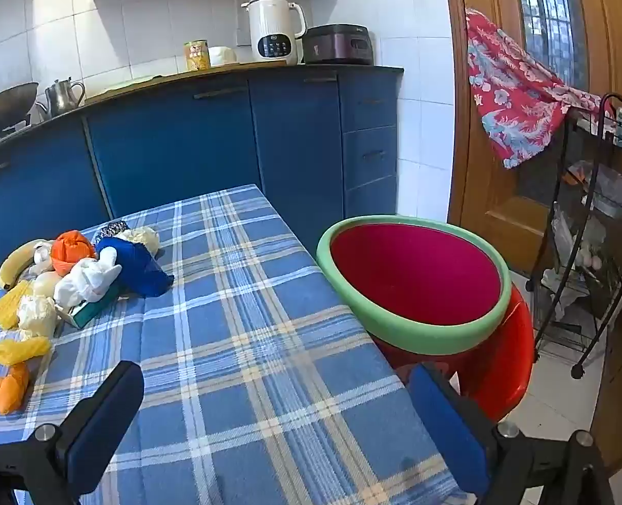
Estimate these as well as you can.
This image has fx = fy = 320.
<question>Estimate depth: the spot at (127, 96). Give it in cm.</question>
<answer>~59.7 cm.</answer>
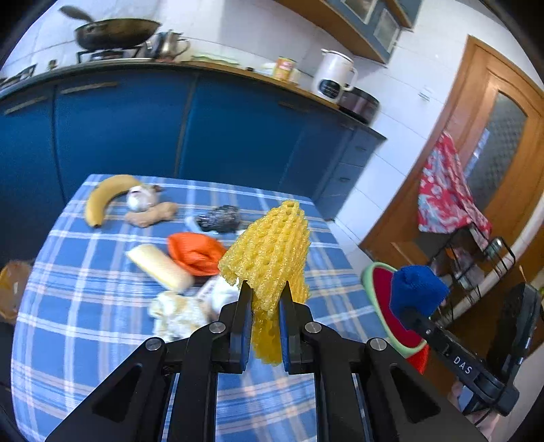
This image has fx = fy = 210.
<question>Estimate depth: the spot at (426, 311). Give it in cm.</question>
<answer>~15.8 cm.</answer>
